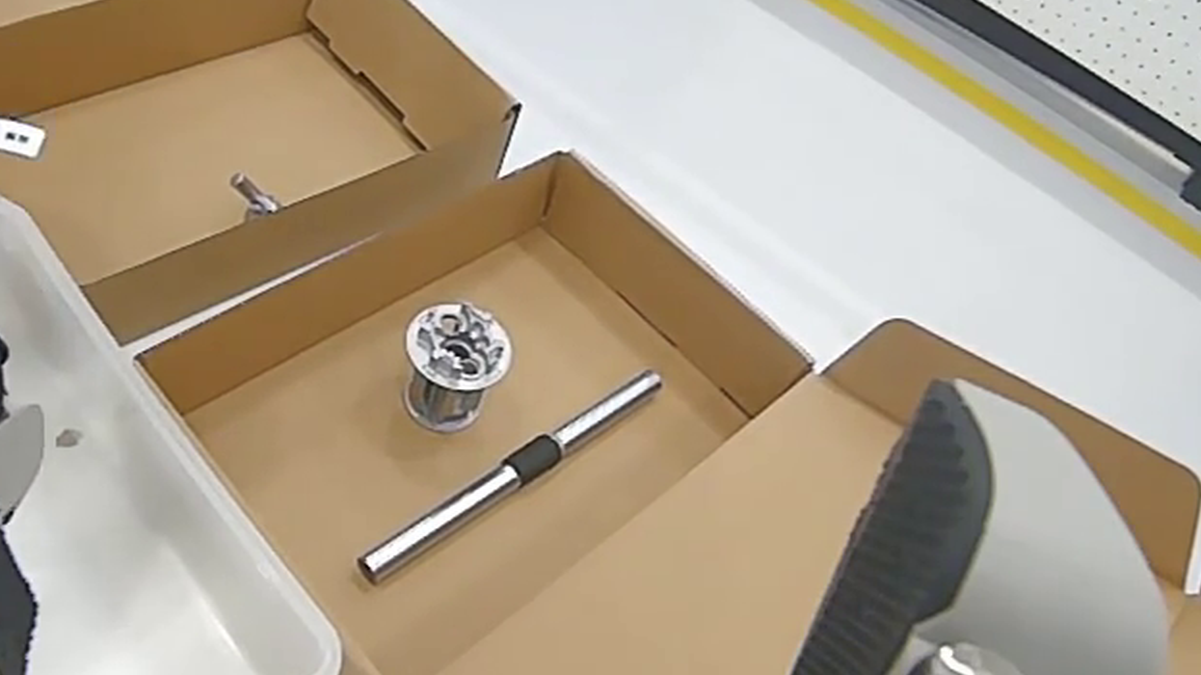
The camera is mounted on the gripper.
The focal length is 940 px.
Determine the physical width of the hub.
=> about 0.054 m
Who's closer to the camera, the hub or the white tray?
=> the white tray
Please report the distance between the lens and the rod.
=> about 0.501 m
